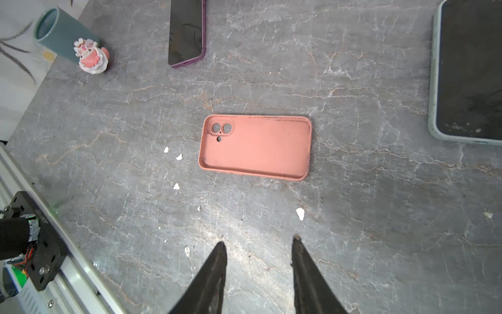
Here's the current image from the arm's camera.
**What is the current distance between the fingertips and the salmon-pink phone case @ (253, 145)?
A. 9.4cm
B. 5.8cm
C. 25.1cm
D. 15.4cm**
D.

